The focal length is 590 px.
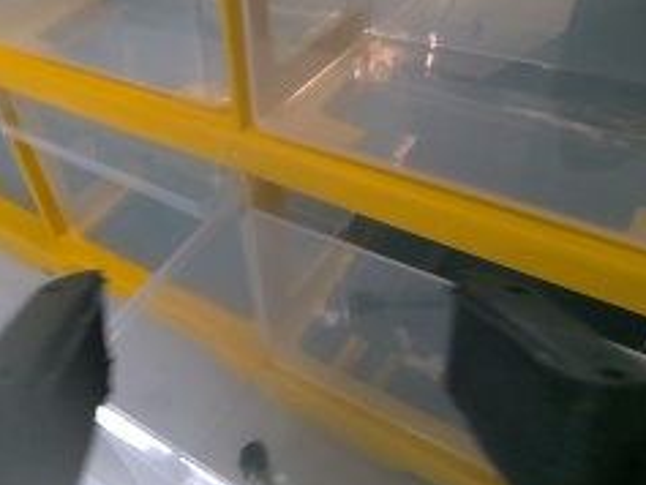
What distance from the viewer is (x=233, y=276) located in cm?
17.6

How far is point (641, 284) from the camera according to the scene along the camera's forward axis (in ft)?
0.399

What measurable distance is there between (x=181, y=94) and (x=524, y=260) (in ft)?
0.328

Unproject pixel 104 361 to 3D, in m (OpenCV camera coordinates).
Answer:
(-0.035, 0.019, 0.090)

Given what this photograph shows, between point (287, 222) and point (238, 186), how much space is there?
1.8cm

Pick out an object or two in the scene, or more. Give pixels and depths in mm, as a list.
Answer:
- small dark screw (254,461): 213 mm

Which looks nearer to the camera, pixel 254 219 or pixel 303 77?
pixel 303 77

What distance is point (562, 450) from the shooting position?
76mm

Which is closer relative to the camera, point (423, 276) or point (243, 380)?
point (423, 276)

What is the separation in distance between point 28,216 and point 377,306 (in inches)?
7.98

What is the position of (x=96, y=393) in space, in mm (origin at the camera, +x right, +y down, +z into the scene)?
(-34, 23, 85)

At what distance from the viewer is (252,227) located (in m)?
0.168

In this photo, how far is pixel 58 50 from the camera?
18.4 centimetres

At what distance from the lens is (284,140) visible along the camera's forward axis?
151 mm

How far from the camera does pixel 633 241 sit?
12.2 cm

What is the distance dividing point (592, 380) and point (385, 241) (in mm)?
94

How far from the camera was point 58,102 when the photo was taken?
0.626 feet

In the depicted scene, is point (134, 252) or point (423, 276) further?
point (134, 252)
